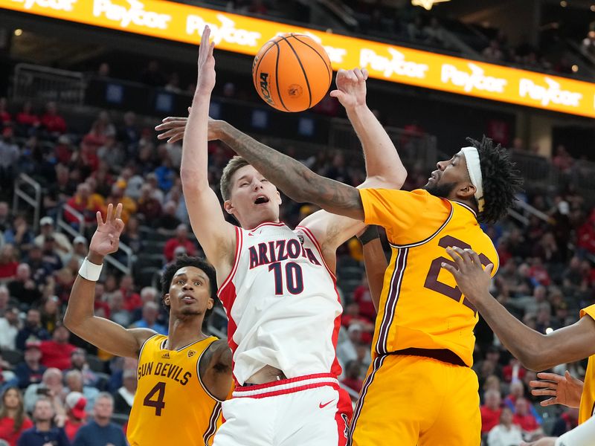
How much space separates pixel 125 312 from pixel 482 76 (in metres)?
9.66

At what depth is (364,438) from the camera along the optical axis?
14.1ft

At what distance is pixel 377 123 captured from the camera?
15.7 ft

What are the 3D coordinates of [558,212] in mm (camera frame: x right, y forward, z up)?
(5744, 20672, 221)

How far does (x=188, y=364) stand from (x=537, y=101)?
49.7 ft

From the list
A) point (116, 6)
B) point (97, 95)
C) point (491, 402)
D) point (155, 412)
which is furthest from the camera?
point (97, 95)

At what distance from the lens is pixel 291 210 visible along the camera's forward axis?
689 inches

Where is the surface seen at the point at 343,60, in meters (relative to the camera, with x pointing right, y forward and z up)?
(0.83, 17.05, 2.95)

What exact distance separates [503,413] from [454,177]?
7.54 metres

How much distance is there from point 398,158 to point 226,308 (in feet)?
3.91

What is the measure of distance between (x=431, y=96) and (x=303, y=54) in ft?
62.5

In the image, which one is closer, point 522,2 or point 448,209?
point 448,209

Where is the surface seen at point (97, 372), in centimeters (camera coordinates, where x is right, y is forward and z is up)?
(-239, 1123, -179)

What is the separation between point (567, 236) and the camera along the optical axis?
20344mm

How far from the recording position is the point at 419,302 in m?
4.43

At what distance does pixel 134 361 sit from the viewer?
34.1ft

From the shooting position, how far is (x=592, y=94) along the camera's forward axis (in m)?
19.6

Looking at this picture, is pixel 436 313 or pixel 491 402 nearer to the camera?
pixel 436 313

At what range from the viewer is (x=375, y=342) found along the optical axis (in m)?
4.57

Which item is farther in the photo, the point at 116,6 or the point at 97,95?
the point at 97,95

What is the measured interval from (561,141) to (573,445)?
25297 mm

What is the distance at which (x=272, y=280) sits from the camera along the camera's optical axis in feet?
14.1

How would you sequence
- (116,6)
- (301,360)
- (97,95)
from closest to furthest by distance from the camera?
(301,360) → (116,6) → (97,95)
